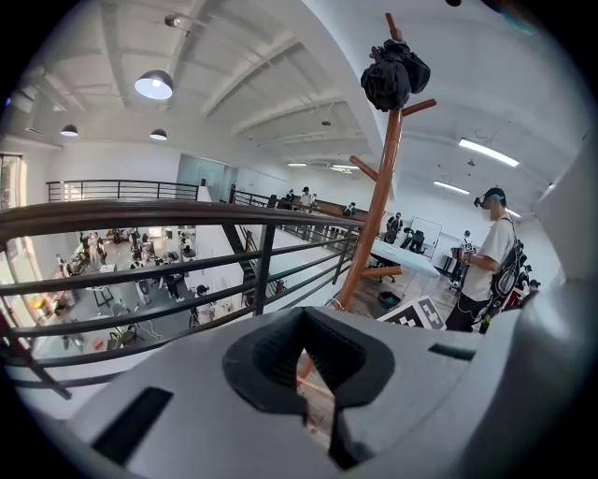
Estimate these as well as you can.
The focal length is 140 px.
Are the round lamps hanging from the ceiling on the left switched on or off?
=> Switched on
please estimate depth for the white table at (406, 257)
In feet, please. Leave out the unit.
=> 5
ok so the surface at (299, 155) and the surface at (193, 194), which one is further away from the camera in this shot
=> surface at (299, 155)
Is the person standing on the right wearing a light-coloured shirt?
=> Yes, a white one.
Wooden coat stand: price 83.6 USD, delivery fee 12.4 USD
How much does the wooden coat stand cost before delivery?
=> The wooden coat stand costs 83.6 USD before delivery.
For this image, determine the depth of the point at (376, 202). In feet, please. Leave out the unit.
=> 1
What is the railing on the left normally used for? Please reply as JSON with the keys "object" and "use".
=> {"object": "railing", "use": "keeping people from falling over the edge to the floor below"}
